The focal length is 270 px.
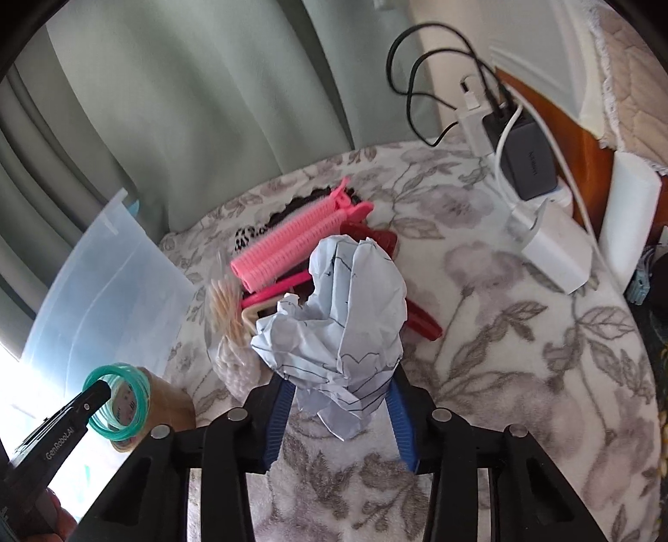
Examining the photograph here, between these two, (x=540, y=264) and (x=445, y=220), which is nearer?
(x=540, y=264)

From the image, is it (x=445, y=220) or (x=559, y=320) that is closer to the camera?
(x=559, y=320)

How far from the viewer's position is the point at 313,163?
0.371 m

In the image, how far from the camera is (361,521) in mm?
98

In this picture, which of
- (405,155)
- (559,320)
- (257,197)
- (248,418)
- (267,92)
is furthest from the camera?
(257,197)

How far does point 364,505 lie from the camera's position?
10.4cm

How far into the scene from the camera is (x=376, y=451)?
125 millimetres

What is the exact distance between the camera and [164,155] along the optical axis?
33.2 centimetres

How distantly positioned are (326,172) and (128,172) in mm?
364

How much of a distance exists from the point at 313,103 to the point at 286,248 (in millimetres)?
233

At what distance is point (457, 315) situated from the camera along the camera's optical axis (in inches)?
6.30

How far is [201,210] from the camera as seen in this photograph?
43.9cm

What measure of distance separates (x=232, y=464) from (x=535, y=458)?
0.279 ft

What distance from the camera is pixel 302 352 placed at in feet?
0.314

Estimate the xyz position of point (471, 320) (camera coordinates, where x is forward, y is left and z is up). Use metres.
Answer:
(0.154, -0.089, -0.030)

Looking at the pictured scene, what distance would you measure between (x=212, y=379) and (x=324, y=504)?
149mm

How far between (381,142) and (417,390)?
34.5 centimetres

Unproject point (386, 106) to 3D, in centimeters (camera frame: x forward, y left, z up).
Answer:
(29.8, -6.8, 21.8)

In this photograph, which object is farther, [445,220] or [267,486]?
[445,220]

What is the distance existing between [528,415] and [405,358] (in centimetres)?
8.8

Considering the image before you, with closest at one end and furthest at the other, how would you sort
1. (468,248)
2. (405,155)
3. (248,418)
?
(248,418)
(468,248)
(405,155)

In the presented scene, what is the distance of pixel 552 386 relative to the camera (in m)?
0.104

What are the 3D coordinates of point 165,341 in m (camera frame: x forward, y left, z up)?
(0.257, 0.197, -0.078)
